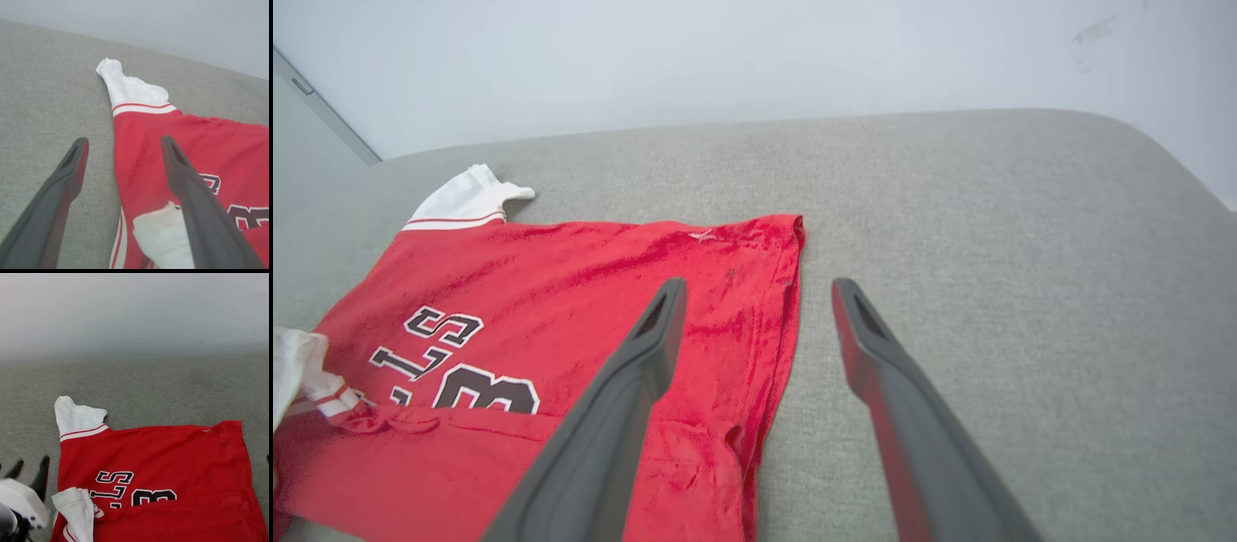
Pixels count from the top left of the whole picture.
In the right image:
> So how far away from us is the garment seen at (574,301) in this picture in centimetres? Roughly is fine. Digits only.
27
> Quick one: pixel (948,382) or pixel (1001,49), which is farther out from the camera?
pixel (1001,49)
> What's the distance between the garment seen at (574,301) and pixel (727,362) in centimetres? Roughly is fine. Digits only.
13
